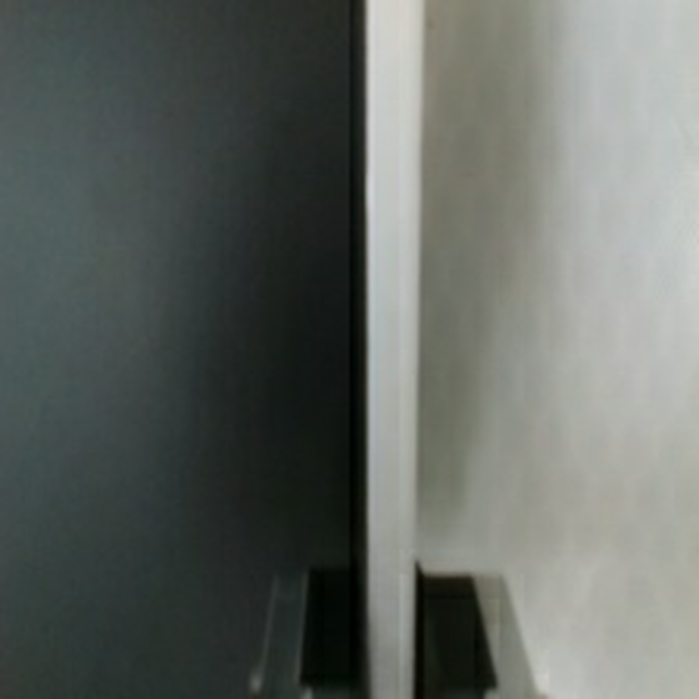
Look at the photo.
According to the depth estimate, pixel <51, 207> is 10.8 centimetres from the camera.
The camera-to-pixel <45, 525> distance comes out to 11.9 centimetres.
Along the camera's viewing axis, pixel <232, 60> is 10.0 centimetres out.
